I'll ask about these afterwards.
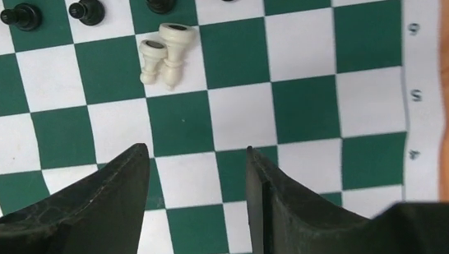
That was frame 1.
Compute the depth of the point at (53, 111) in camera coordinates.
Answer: The distance between the lens and the point at (53, 111) is 21.1 centimetres.
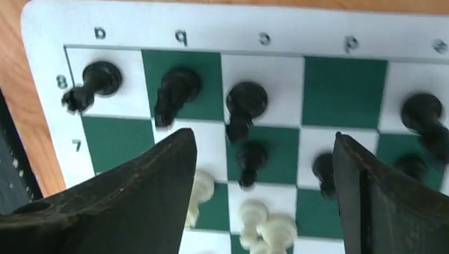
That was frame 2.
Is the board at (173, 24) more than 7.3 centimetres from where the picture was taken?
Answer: yes
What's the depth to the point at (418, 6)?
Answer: The point at (418, 6) appears at a camera distance of 14.1 centimetres.
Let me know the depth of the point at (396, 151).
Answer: The z-distance from the camera to the point at (396, 151) is 17.6 centimetres.
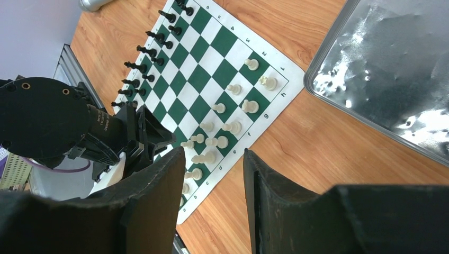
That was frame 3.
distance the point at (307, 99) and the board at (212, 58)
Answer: distance from the point at (307, 99) to the board at (212, 58) is roughly 17.1 centimetres
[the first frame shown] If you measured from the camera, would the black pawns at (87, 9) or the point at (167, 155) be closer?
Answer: Of the two, the black pawns at (87, 9) and the point at (167, 155), the one nearest the camera is the black pawns at (87, 9).
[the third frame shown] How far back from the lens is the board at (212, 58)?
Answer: The distance between the lens and the board at (212, 58) is 37.6 centimetres.
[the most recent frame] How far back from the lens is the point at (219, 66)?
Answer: The depth of the point at (219, 66) is 36.7 centimetres.
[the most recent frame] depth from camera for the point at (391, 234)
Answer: The point at (391, 234) appears at a camera distance of 3.0 centimetres.
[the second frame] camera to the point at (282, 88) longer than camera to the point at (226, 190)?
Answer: no
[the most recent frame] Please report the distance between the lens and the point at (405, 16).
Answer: The camera depth at the point at (405, 16) is 22.8 centimetres.
